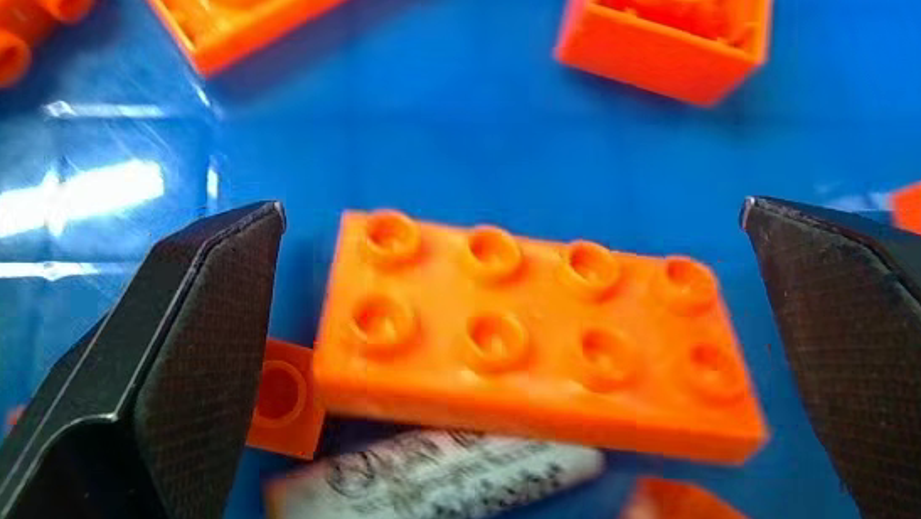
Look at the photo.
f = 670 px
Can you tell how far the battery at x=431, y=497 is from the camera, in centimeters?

9.2

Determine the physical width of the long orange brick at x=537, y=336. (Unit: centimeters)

2.8

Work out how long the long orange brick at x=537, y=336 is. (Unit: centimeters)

5.9

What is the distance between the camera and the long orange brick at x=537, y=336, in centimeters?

9.3

